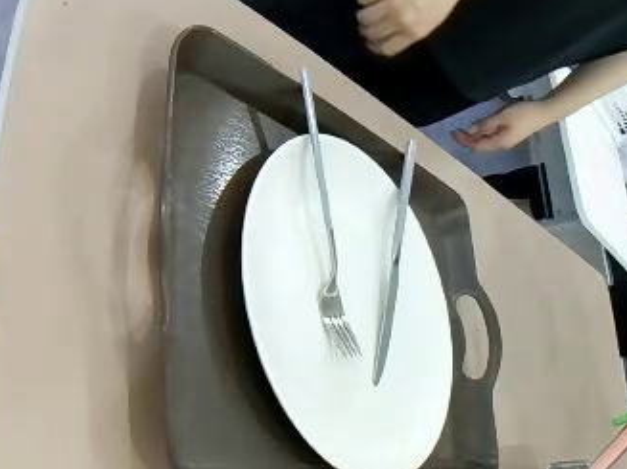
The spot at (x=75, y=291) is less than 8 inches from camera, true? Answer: no
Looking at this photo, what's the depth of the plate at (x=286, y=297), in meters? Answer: Looks like 0.447 meters.
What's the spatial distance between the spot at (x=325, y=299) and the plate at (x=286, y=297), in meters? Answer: Best guess: 0.041 meters.
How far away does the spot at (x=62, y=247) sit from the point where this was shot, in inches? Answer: Roughly 13.3 inches from the viewpoint.
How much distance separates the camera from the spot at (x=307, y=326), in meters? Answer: About 0.456 meters from the camera.
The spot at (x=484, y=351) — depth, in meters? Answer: That's 0.705 meters.
